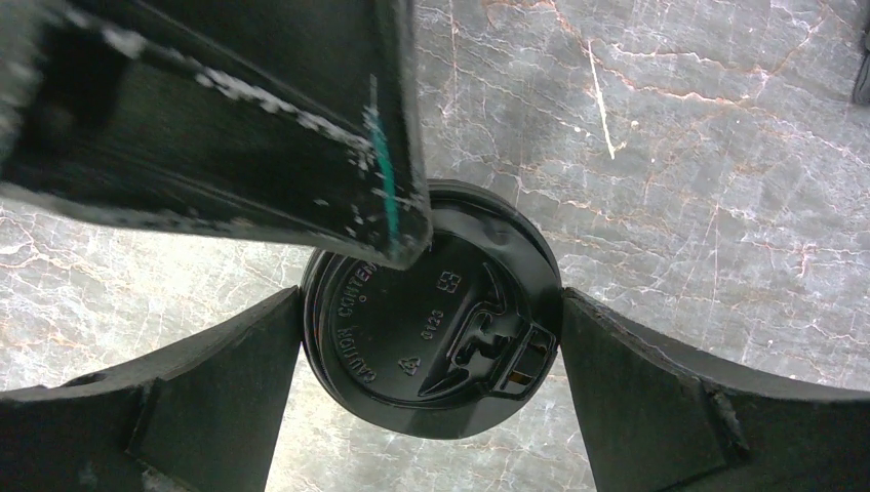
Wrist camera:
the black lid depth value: 0.14 m.
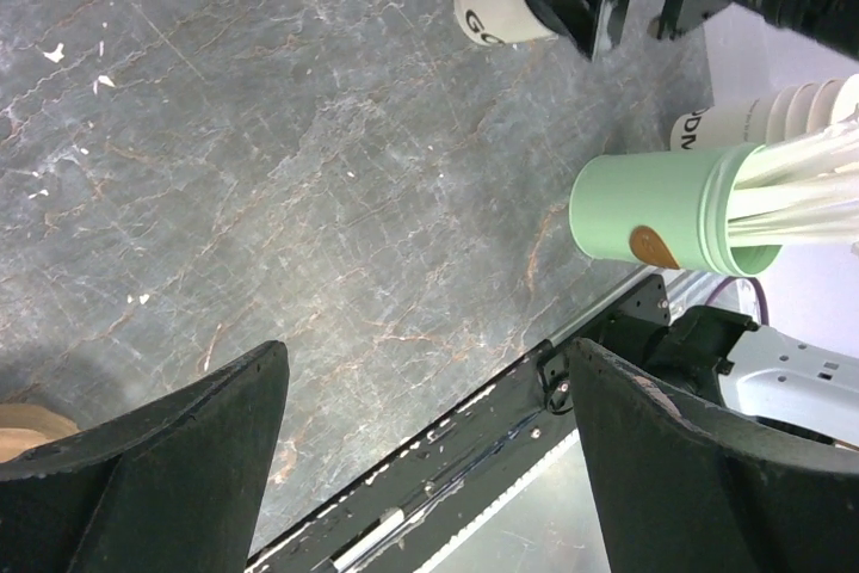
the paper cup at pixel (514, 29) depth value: 0.37 m.
